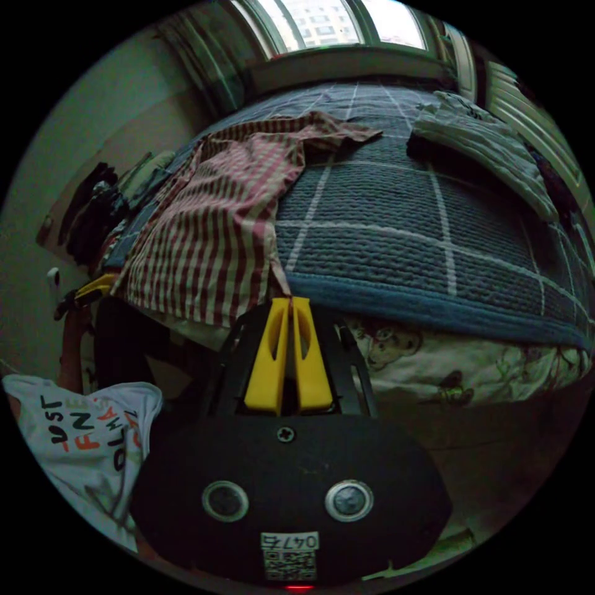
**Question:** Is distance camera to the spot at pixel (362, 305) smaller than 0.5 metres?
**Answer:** Yep.

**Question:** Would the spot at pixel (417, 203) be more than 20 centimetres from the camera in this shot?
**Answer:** Yep.

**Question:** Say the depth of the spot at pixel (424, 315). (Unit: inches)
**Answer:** 7.3 inches.

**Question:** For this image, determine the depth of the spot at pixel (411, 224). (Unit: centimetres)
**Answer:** 23.2 centimetres.

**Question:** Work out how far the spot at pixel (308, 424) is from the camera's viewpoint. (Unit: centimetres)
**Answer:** 4.7 centimetres.

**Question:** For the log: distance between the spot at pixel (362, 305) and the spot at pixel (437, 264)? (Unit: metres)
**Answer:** 0.133 metres.

